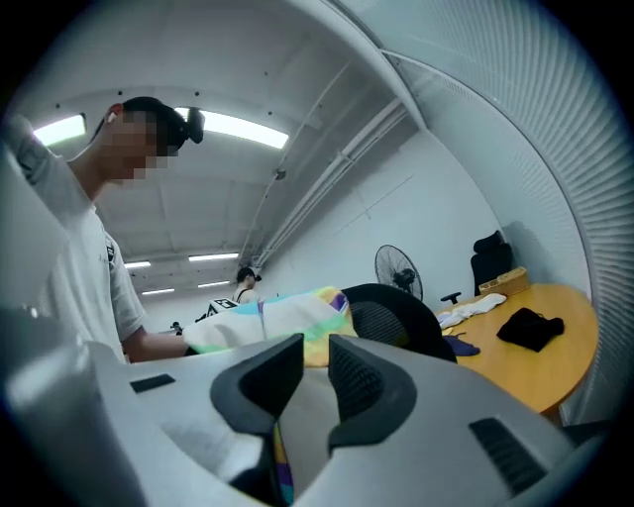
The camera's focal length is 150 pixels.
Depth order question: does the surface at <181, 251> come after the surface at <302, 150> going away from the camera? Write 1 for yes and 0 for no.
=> 1
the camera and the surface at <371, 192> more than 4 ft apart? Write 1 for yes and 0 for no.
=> 1
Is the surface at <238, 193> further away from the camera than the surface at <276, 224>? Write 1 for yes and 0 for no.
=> 0
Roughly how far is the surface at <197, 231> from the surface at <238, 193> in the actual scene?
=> 5.3 ft
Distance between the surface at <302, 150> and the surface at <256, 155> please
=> 2.7 ft
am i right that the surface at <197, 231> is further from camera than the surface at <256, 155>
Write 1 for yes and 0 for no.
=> 1
